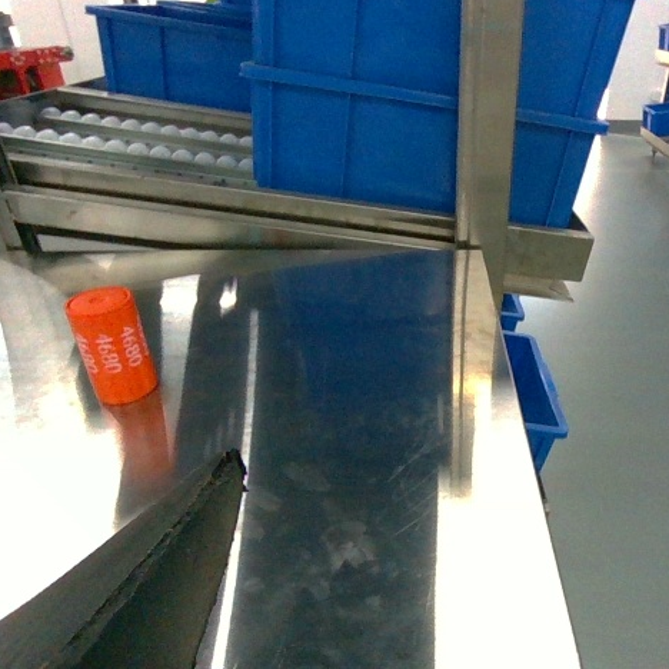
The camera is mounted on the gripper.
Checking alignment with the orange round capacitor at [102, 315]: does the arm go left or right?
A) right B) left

B)

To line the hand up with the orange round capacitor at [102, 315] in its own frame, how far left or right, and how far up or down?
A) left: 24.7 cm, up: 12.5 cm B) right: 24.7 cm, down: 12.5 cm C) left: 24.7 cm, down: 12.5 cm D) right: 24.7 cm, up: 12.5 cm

C)

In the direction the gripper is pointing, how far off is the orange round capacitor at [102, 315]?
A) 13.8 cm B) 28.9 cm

B)

